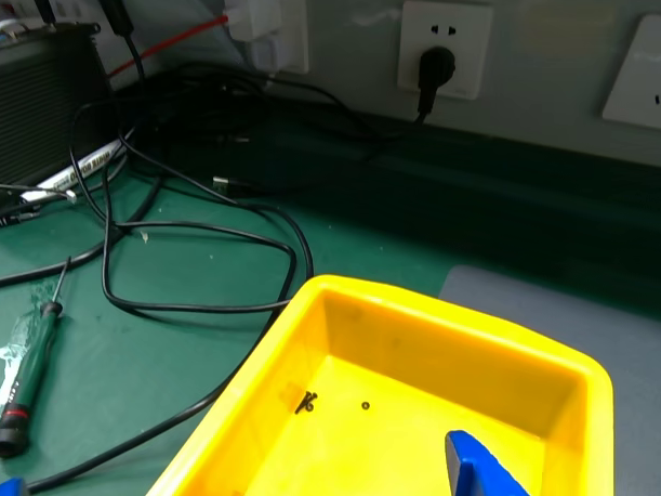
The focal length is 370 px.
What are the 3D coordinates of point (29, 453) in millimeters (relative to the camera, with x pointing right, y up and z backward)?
(-186, -127, -227)

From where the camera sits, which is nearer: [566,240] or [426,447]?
[426,447]

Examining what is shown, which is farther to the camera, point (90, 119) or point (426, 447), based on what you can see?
point (90, 119)

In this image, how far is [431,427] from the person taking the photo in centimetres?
21.7

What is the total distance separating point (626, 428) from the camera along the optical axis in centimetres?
21.1

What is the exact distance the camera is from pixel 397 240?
34.0 centimetres

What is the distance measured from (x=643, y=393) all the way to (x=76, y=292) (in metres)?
0.430

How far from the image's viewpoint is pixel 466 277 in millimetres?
299

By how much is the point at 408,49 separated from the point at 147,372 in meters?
0.405

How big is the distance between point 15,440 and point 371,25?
482mm

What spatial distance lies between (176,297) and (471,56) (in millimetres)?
372

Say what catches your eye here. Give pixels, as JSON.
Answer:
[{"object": "green screwdriver", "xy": [21, 372]}]

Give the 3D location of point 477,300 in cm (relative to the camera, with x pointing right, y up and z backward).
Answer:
(11.0, -3.9, -28.1)

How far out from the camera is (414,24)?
1.317 feet

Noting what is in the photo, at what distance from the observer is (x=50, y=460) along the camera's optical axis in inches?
8.77

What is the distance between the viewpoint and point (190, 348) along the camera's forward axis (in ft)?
0.892

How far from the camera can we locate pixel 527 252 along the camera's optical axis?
31.7cm
